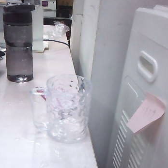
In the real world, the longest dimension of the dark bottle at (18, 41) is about 19.4 cm.
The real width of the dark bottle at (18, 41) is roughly 6.6 cm.
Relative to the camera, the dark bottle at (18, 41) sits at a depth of 54.9 cm.
